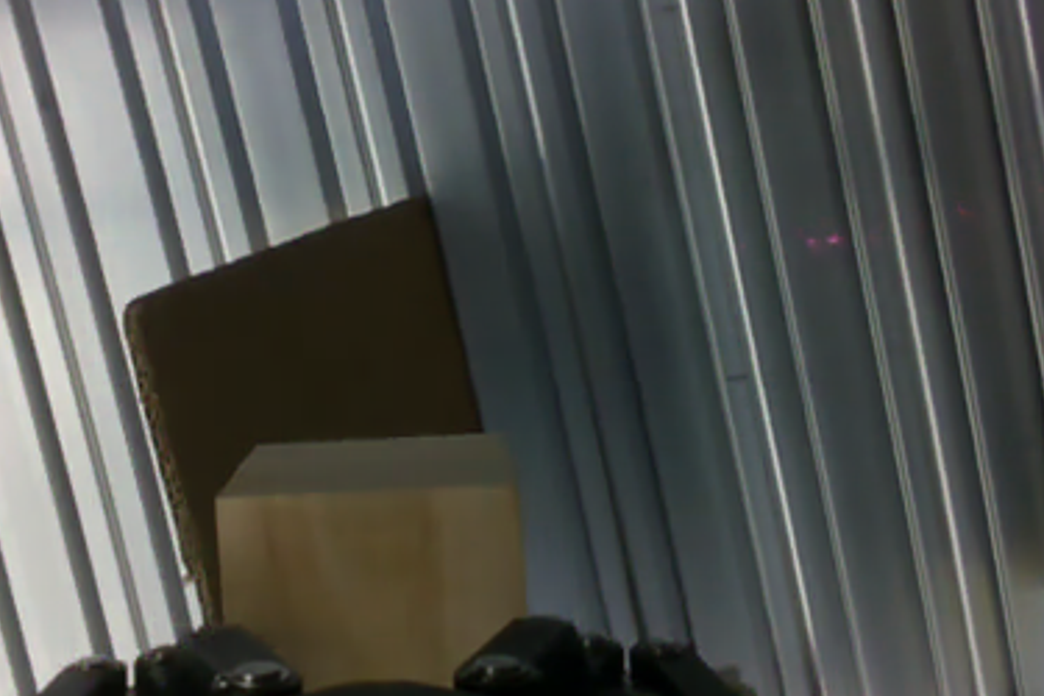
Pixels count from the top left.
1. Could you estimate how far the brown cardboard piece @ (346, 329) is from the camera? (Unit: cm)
48.4cm
